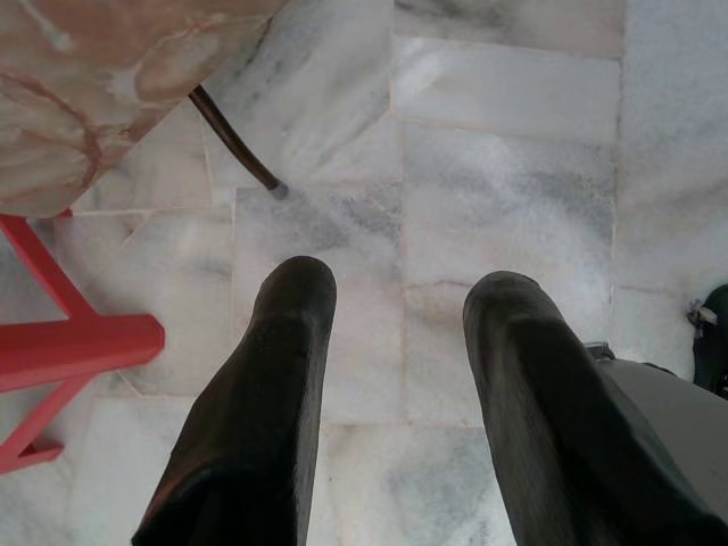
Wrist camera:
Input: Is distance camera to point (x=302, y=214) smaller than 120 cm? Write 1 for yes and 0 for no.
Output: 1
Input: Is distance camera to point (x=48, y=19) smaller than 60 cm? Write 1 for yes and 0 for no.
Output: 1
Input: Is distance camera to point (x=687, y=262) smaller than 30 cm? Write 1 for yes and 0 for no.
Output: 0
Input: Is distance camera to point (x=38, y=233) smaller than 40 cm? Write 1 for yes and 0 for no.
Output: 0
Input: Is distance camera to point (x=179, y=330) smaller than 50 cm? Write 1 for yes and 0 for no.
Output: 0
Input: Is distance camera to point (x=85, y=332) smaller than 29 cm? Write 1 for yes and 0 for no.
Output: 0
